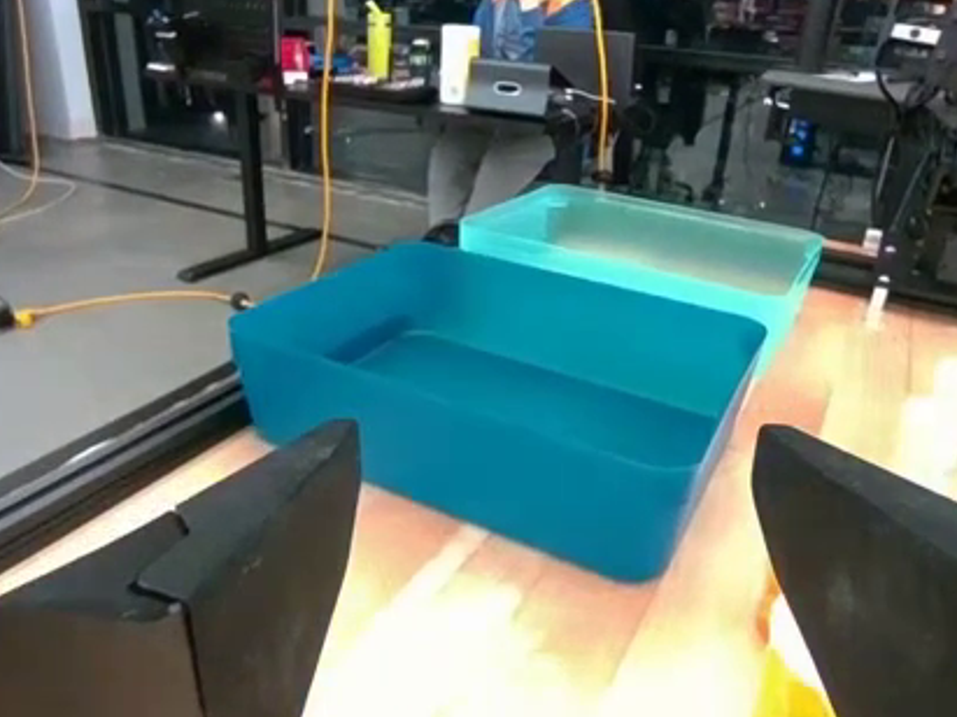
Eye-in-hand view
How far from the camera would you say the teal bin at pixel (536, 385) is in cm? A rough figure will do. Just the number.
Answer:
49
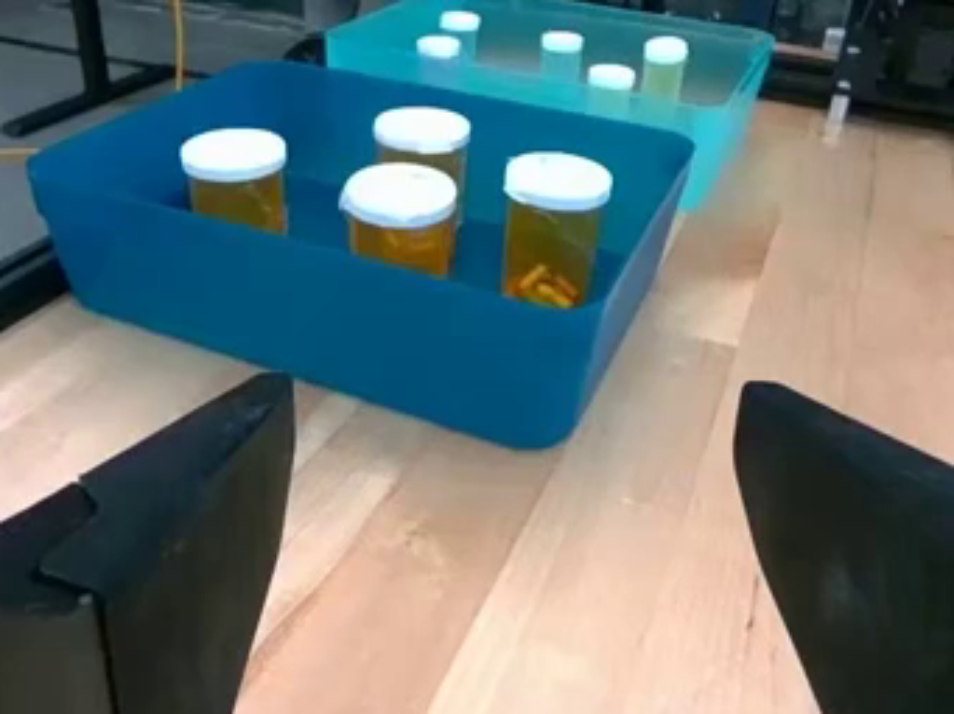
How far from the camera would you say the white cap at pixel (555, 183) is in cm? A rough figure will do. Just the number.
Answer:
38
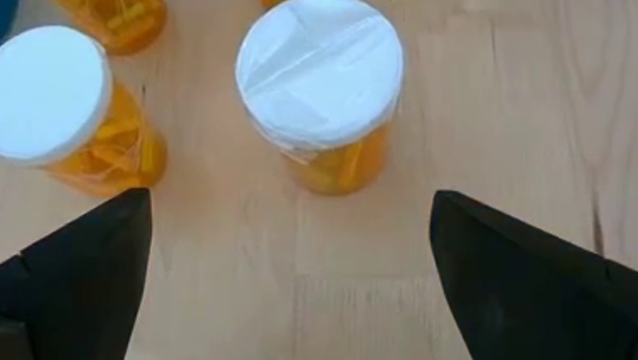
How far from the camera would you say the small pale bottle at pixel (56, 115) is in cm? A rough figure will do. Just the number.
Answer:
16
